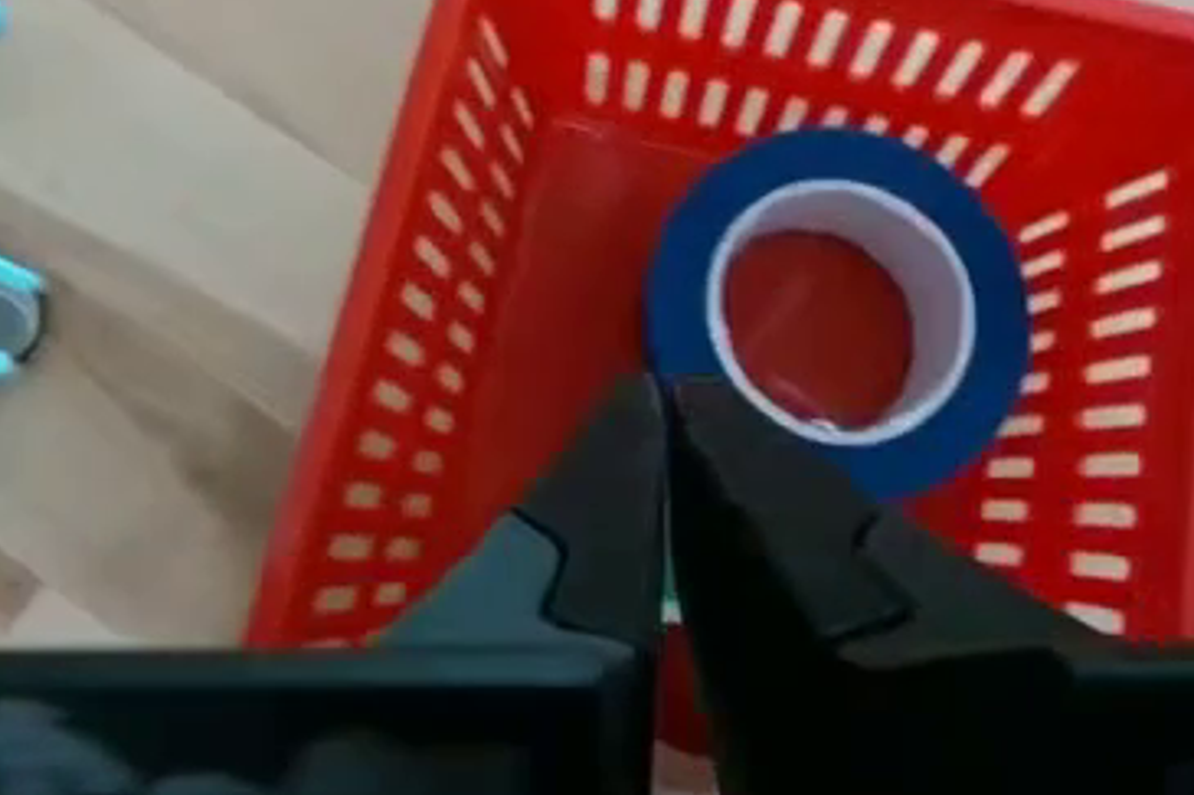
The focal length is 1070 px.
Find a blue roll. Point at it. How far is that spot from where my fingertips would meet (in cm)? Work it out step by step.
Where the fingertips would meet: at (690, 437), depth ~ 10.9 cm
Blue roll: at (839, 184), depth ~ 17.1 cm
Ahead = object depth - fingertip depth = 17.1 - 10.9 = 6.2 cm
Right of the fingertips ~ 3.0 cm
Down from the fingertips ~ -3.0 cm
Total distance = sqrt(ahead**2 + right**2 + down**2) = sqrt(6.2**2 + 3.0**2 + (-3.0)**2) = 7.5 cm
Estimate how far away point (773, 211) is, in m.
0.18
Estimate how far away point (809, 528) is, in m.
0.07
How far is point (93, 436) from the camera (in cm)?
18.9
